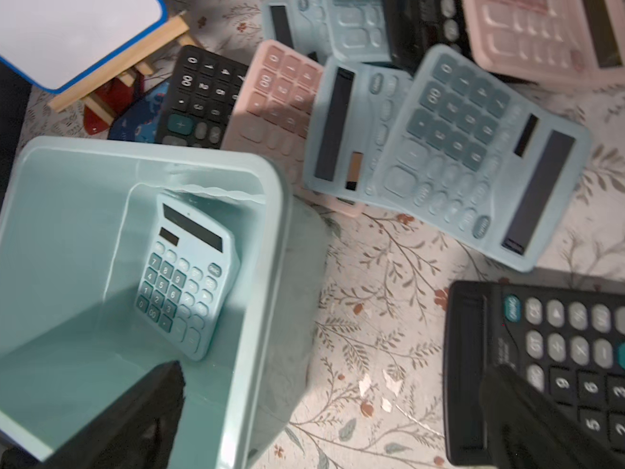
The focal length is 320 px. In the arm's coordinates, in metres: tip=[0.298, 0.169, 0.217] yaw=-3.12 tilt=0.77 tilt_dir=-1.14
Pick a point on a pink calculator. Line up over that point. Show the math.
Pink calculator: pixel (543, 4)
Going straight down, the gripper lands at: (422, 314)
Error right in the picture ≈ 0.110 m
Error up in the picture ≈ 0.226 m
Picture right, in the arm's axes = (cos(yaw), sin(yaw)) = (cos(-3.12), sin(-3.12)) = (-1.000, -0.022)
Picture up, in the arm's axes = (-sin(yaw), cos(yaw)) = (0.022, -1.000)
Move = error right · picture right + error up · picture up = 0.110 · (-1.000, -0.022) + 0.226 · (0.022, -1.000) = (-0.105, -0.228) m
Goal = tip + move = (0.298, 0.169) + (-0.105, -0.228) = (0.193, -0.059) m
Length of the move = √((-0.105)² + (-0.228)²) = 0.251 m
Lined up to begin with (within 0.02 m)? 0.251 ≥ 0.02, so no
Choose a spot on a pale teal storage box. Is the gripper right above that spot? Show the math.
Pale teal storage box: pixel (57, 347)
Going straight down, the gripper lands at: (422, 314)
Error right in the picture ≈ -0.349 m
Error up in the picture ≈ -0.038 m
Picture right, in the arm's axes = (cos(yaw), sin(yaw)) = (cos(-3.12), sin(-3.12)) = (-1.000, -0.022)
Picture up, in the arm's axes = (-sin(yaw), cos(yaw)) = (0.022, -1.000)
Move = error right · picture right + error up · picture up = -0.349 · (-1.000, -0.022) + (-0.038) · (0.022, -1.000) = (0.348, 0.046) m
Goal = tip + move = (0.298, 0.169) + (0.348, 0.046) = (0.646, 0.215) m
Length of the move = √(0.348² + 0.046²) = 0.351 m
Lined up (within 0.02 m)? 0.351 ≥ 0.02, so no
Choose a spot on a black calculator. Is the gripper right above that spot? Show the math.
Black calculator: pixel (209, 77)
Going straight down, the gripper lands at: (422, 314)
Error right in the picture ≈ -0.200 m
Error up in the picture ≈ 0.219 m
Picture right, in the arm's axes = (cos(yaw), sin(yaw)) = (cos(-3.12), sin(-3.12)) = (-1.000, -0.022)
Picture up, in the arm's axes = (-sin(yaw), cos(yaw)) = (0.022, -1.000)
Move = error right · picture right + error up · picture up = -0.200 · (-1.000, -0.022) + 0.219 · (0.022, -1.000) = (0.205, -0.215) m
Goal = tip + move = (0.298, 0.169) + (0.205, -0.215) = (0.503, -0.046) m
Length of the move = √(0.205² + (-0.215)²) = 0.297 m
Lined up (within 0.02 m)? 0.297 ≥ 0.02, so no
